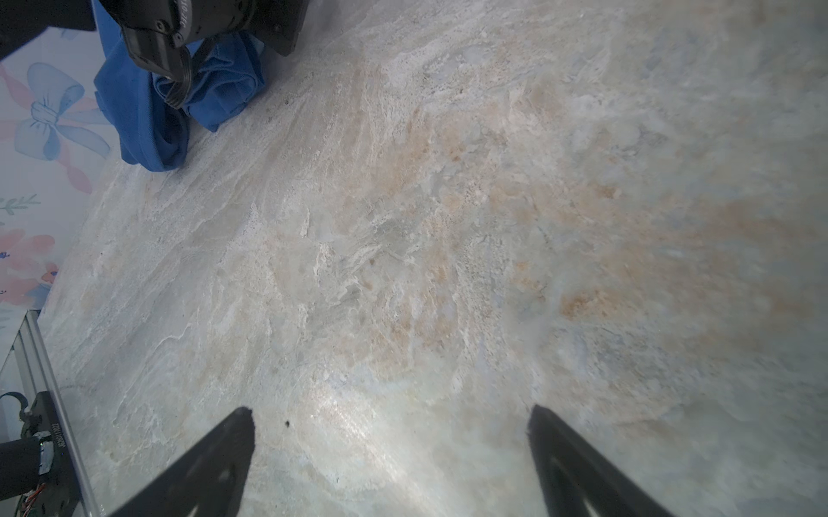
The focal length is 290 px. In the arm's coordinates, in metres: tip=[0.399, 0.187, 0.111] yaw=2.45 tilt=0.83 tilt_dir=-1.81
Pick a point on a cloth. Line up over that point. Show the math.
Cloth: at (153, 126)
Spot straight below the gripper: (458, 382)
Gap right in the image ≈ -0.347 m
Gap up in the image ≈ 0.263 m
Image right, in the arm's axes = (cos(yaw), sin(yaw)) = (cos(2.45), sin(2.45)) = (-0.770, 0.638)
Image up, in the arm's axes = (-sin(yaw), cos(yaw)) = (-0.638, -0.770)
Move = gap right · image right + gap up · image up = -0.347 · (-0.770, 0.638) + 0.263 · (-0.638, -0.770) = (0.099, -0.424) m
New position = tip + move = (0.399, 0.187) + (0.099, -0.424) = (0.498, -0.237) m
Distance to move = √(0.099² + (-0.424)²) = 0.435 m
Lined up before the move (within 0.02 m)? 0.435 ≥ 0.02, so no
